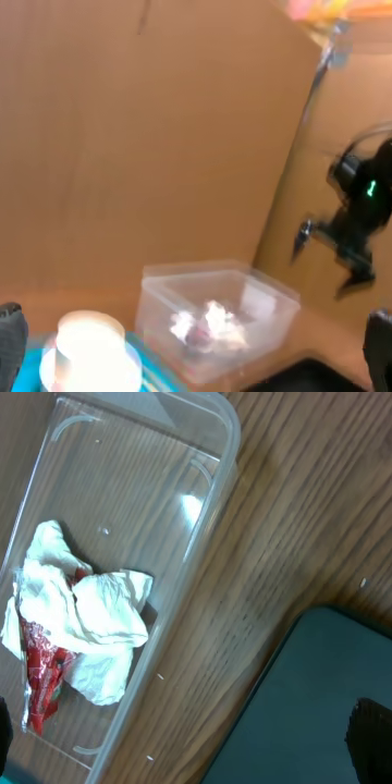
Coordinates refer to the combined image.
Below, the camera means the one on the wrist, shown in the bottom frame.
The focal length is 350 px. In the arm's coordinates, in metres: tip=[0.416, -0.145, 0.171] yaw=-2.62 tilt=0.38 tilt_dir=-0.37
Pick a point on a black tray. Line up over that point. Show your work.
Black tray: at (312, 691)
Going straight down, the gripper lands at: (237, 602)
Gap right in the picture ≈ 0.057 m
Gap up in the picture ≈ -0.064 m
Picture right, in the arm's axes = (cos(yaw), sin(yaw)) = (cos(-2.62), sin(-2.62)) = (-0.867, -0.498)
Picture up, in the arm's axes = (-sin(yaw), cos(yaw)) = (0.498, -0.867)
Move = gap right × picture right + gap up × picture up = 0.057 × (-0.867, -0.498) + (-0.064) × (0.498, -0.867) = (-0.081, 0.027) m
New position = tip + move = (0.416, -0.145) + (-0.081, 0.027) = (0.335, -0.118) m
Length of the move = √((-0.081)² + 0.027²) = 0.085 m
Already lined up (within 0.02 m)? 0.085 ≥ 0.02, so no
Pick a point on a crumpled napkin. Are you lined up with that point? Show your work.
Crumpled napkin: at (88, 625)
Going straight down, the gripper lands at: (237, 602)
Gap right in the picture ≈ -0.105 m
Gap up in the picture ≈ -0.017 m
Picture right, in the arm's axes = (cos(yaw), sin(yaw)) = (cos(-2.62), sin(-2.62)) = (-0.867, -0.498)
Picture up, in the arm's axes = (-sin(yaw), cos(yaw)) = (0.498, -0.867)
Move = gap right × picture right + gap up × picture up = -0.105 × (-0.867, -0.498) + (-0.017) × (0.498, -0.867) = (0.083, 0.067) m
New position = tip + move = (0.416, -0.145) + (0.083, 0.067) = (0.499, -0.078) m
Length of the move = √(0.083² + 0.067²) = 0.107 m
Lined up (within 0.02 m)? 0.107 ≥ 0.02, so no
